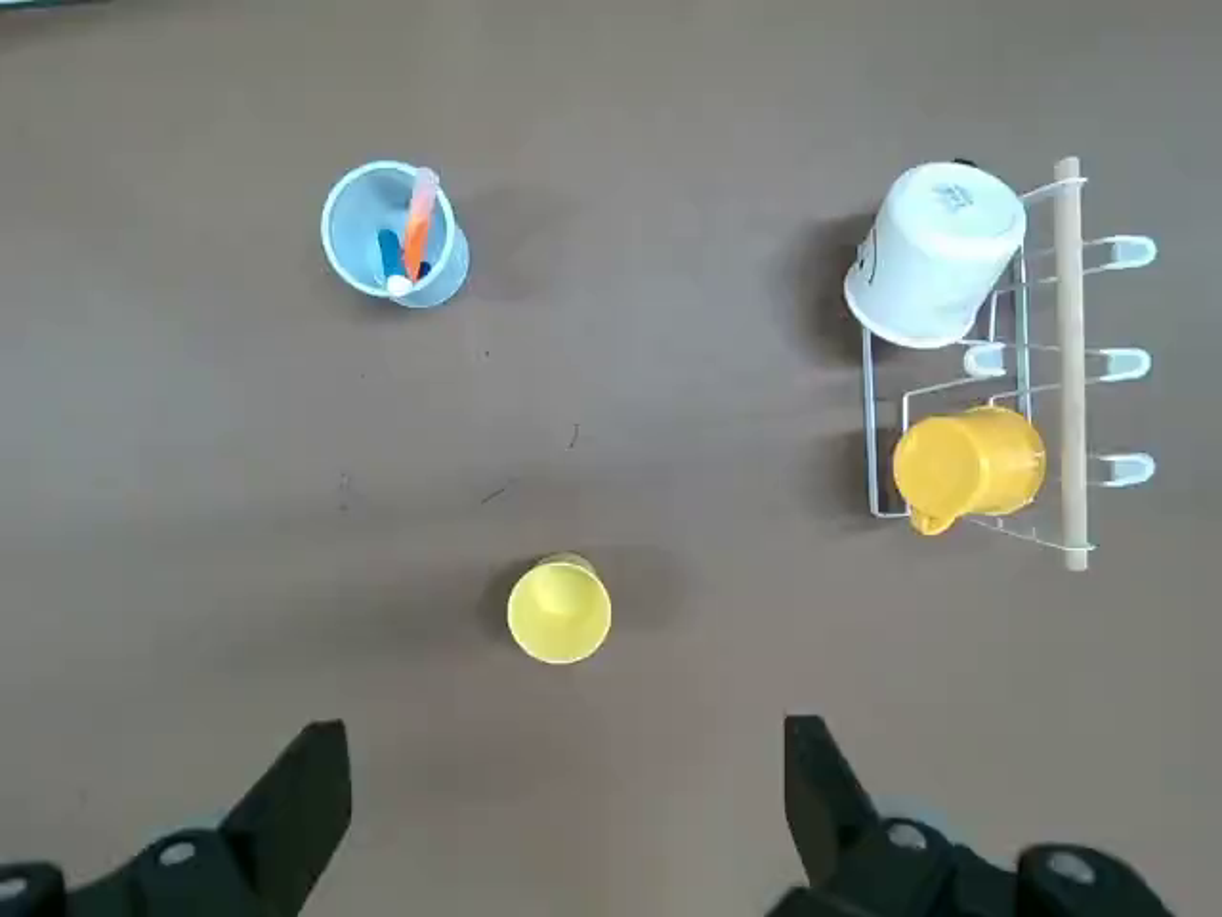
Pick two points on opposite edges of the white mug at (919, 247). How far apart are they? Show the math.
True size ~ 8.5 cm
Opposite edges: (875, 224), (992, 286)
Apparent size = sqrt((992 - 875)**2 + (286 - 224)**2) = 132 px
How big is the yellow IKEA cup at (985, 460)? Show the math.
True size ~ 9.9 cm
Opposite edges: (898, 485), (1043, 444)
Apparent size = sqrt((1043 - 898)**2 + (485 - 444)**2) = 151 px
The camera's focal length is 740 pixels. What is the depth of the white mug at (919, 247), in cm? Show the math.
Depth = focal length * true size / apparent size = 740 * 8.5 / 132 = 47.7 cm
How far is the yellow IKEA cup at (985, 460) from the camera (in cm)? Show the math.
Depth = focal length * true size / apparent size = 740 * 9.9 / 151 = 48.5 cm
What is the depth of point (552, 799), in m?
0.644
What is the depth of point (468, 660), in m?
0.631
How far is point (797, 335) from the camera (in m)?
0.608
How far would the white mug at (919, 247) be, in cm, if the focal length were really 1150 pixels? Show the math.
Depth = focal length * true size / apparent size = 1150 * 8.5 / 132 = 74.1 cm
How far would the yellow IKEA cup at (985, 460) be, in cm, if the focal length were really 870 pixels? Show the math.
Depth = focal length * true size / apparent size = 870 * 9.9 / 151 = 57.0 cm
